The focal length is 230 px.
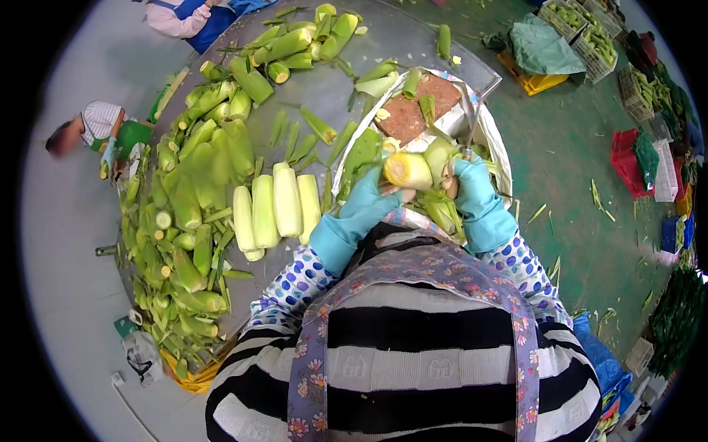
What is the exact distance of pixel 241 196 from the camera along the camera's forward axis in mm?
561

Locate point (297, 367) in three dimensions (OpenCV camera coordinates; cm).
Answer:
(-5.6, 12.0, 15.0)

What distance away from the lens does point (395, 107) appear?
1.738 feet

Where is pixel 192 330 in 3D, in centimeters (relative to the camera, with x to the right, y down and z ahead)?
(-81.0, 50.9, 72.5)

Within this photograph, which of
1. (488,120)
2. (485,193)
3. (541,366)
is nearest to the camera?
(541,366)

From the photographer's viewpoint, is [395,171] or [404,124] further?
[404,124]

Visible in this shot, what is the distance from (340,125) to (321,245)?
1.270ft

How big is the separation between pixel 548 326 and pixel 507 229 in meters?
0.167

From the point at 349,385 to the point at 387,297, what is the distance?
0.082 meters

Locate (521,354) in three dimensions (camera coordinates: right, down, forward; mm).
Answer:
(128, 111, 130)

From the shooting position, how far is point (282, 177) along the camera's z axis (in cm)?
51.4

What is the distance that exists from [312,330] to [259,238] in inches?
15.54

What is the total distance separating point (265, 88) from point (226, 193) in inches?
14.98

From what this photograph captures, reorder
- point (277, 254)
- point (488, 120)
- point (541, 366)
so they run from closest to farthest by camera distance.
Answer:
point (541, 366) → point (488, 120) → point (277, 254)

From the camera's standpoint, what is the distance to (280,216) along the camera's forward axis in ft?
1.642

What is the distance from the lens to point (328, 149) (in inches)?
23.80

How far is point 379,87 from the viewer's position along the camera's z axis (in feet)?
1.767

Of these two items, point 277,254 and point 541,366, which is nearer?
point 541,366

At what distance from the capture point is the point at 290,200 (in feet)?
1.658

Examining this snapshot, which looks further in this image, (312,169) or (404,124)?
(312,169)

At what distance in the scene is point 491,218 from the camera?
0.314m

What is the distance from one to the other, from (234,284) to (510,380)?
2.721ft

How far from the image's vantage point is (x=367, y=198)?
14.70 inches
